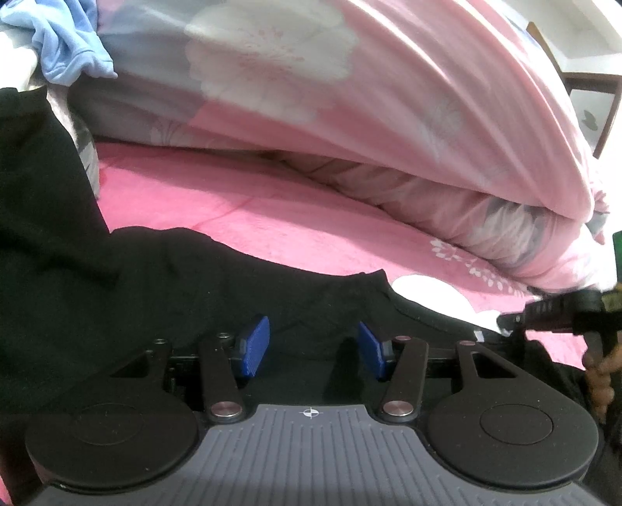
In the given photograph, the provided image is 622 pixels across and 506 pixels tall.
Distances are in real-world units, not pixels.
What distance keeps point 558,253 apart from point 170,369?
0.553 meters

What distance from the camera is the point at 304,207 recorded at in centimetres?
27.1

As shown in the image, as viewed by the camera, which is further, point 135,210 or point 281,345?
point 135,210

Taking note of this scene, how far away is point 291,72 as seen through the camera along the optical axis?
0.168m

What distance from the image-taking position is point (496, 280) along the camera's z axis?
35.8 centimetres

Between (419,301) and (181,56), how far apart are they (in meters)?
0.264

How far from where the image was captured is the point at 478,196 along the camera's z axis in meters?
0.310

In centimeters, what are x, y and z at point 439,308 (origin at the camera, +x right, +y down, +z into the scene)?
(11.2, 4.9, 23.4)

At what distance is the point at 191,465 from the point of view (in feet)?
0.135

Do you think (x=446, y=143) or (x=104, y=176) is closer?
(x=104, y=176)

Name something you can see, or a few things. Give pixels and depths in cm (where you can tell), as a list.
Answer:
- light blue cloth (66, 51)
- black garment (156, 296): 12.6 cm
- bulky pink floral quilt (350, 117): 19.8 cm
- pink bed sheet (233, 210): 22.0 cm

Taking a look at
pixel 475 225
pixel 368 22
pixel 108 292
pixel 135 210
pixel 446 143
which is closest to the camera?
pixel 108 292

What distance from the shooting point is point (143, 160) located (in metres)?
0.222

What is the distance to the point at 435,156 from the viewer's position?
22.5 centimetres

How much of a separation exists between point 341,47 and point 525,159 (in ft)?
0.660

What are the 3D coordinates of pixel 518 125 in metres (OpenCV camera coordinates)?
(0.177, -0.110, 0.184)

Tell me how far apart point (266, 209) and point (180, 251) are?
0.331ft

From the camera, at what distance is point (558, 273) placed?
38.8 cm
